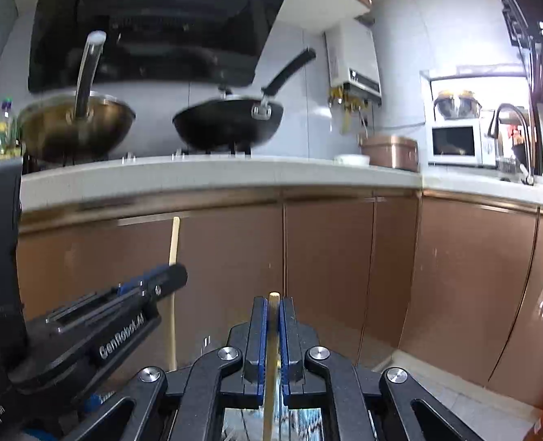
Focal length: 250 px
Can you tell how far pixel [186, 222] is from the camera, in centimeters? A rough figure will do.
36cm

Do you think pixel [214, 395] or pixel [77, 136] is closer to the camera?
Pixel [214, 395]

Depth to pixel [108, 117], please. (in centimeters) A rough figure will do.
43cm

